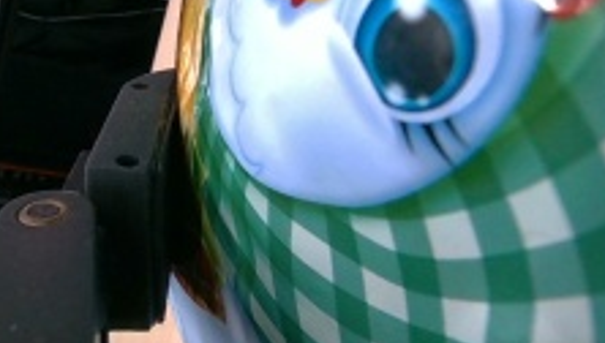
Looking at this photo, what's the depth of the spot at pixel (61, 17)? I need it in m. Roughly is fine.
1.46 m
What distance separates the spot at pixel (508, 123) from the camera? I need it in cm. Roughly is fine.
5 cm
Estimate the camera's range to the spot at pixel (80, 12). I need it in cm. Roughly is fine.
149 cm
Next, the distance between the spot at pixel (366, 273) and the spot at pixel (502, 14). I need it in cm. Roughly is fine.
3 cm
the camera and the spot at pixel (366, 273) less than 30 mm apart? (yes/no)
no
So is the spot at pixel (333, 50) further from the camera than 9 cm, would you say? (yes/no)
no
